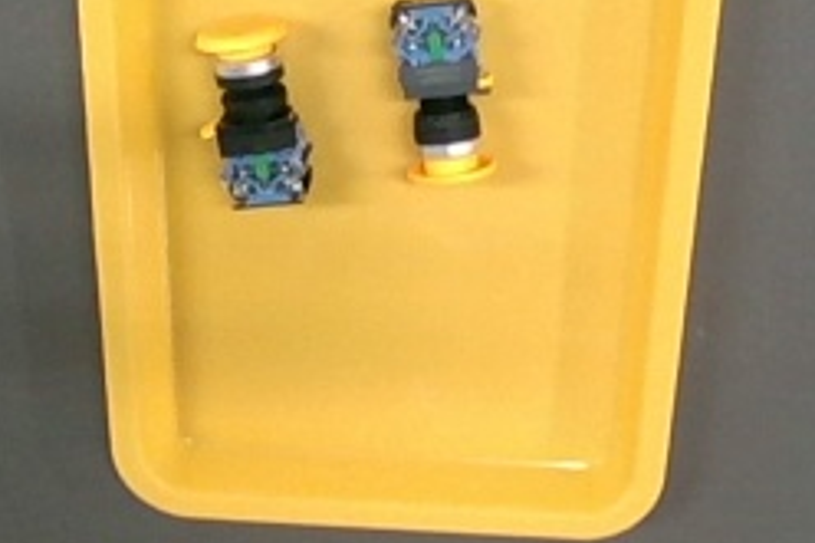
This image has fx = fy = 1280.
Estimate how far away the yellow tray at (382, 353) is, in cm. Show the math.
True size ≈ 26.5 cm
Edges: (91, 150), (698, 182)
Size in pixels = √((698 − 91)² + (182 − 150)²) = 608 px
Depth = focal length × true size / size in pixels = 1280 × 26.5 / 608 = 55.8 cm
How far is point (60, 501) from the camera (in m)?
0.66
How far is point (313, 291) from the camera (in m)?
0.61
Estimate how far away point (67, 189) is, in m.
0.59
